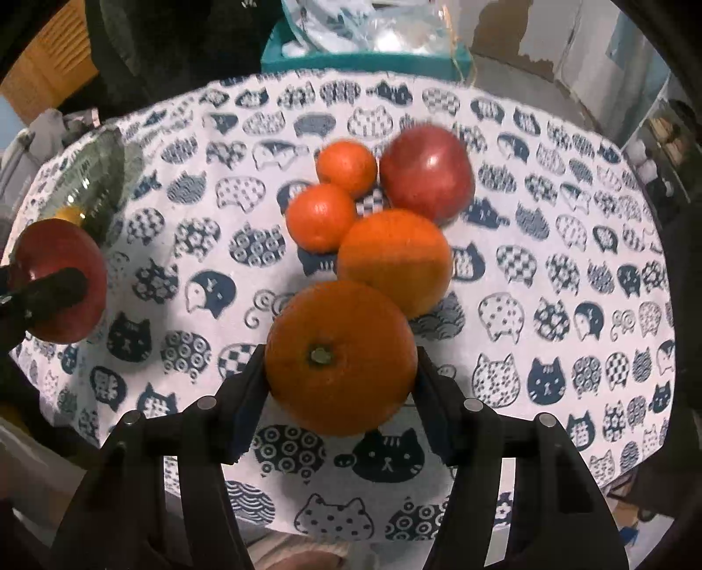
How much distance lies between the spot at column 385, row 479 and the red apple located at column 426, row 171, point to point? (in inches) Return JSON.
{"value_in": 6.8}
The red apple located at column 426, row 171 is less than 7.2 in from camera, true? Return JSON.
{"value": true}
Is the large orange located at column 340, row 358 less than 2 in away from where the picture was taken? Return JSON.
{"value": false}
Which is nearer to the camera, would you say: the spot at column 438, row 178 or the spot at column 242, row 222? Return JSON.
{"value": "spot at column 438, row 178"}
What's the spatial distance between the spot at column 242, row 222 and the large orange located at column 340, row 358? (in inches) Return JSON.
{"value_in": 5.9}
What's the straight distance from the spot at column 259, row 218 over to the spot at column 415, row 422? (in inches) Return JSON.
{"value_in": 6.9}
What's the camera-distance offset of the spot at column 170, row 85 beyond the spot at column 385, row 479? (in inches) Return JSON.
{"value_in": 10.4}
